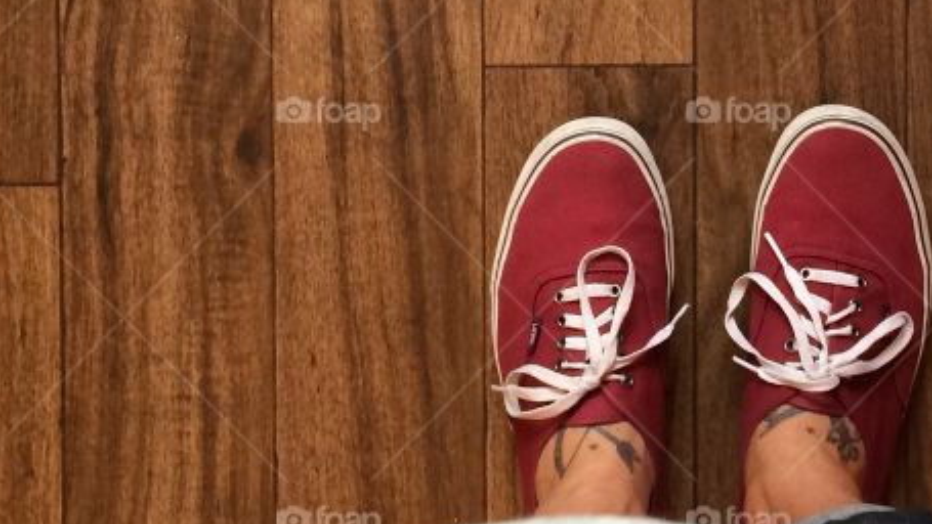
the red canvas shoe at pixel 836,283 width (real): 106mm
depth reading for the red canvas shoe at pixel 836,283: 1172mm
depth reading for the white shoelace at pixel 584,342: 1168mm
